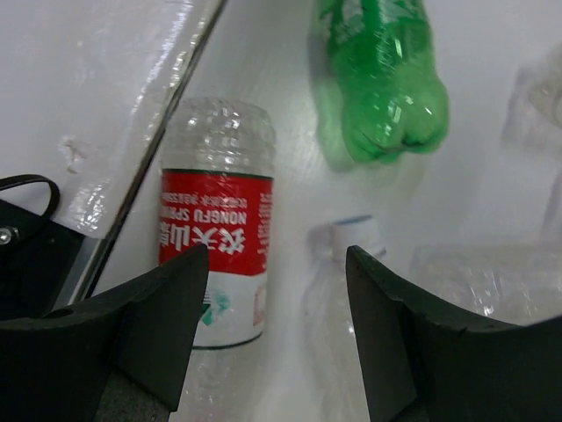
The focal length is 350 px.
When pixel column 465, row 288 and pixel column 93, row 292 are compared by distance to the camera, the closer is pixel column 93, row 292.
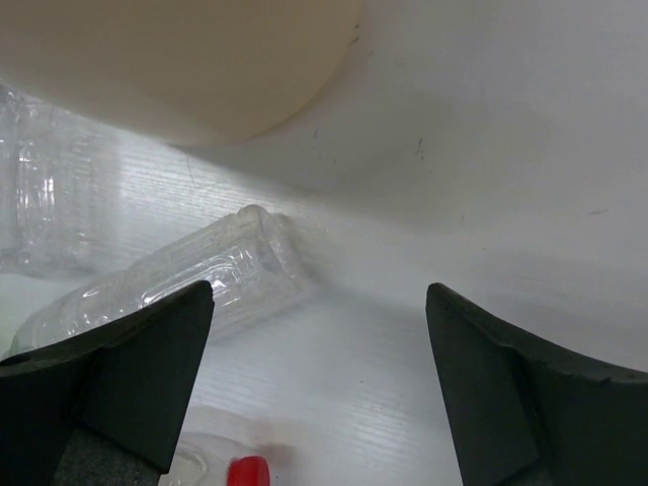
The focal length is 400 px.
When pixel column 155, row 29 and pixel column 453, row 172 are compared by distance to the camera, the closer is pixel column 155, row 29.
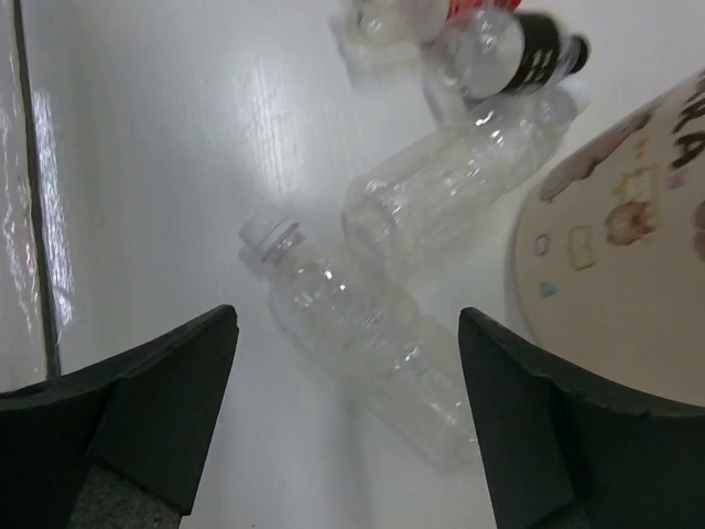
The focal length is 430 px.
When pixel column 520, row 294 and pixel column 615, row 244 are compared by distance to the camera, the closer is pixel column 615, row 244.
